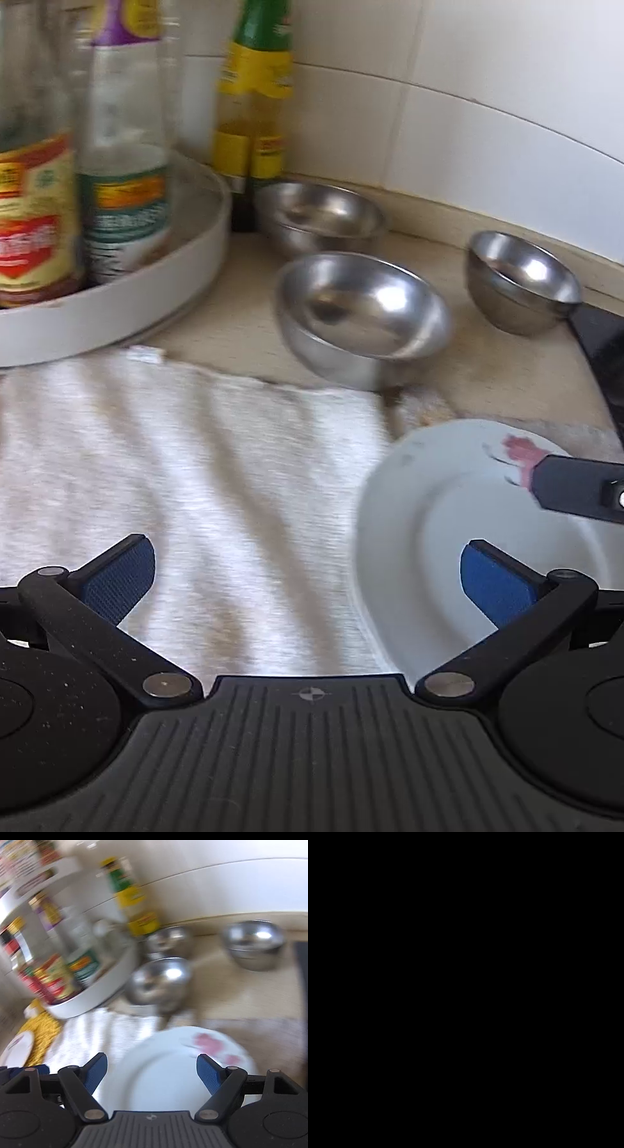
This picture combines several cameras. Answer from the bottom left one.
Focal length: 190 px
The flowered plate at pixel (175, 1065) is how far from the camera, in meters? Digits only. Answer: 0.218
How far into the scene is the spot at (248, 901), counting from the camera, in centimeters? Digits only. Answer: 36.2
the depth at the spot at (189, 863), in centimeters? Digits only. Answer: 35.5
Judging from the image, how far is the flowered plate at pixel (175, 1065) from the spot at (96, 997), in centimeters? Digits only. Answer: 23.6
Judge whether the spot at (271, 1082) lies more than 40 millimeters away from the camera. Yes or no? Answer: yes
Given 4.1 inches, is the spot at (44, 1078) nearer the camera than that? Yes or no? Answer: yes
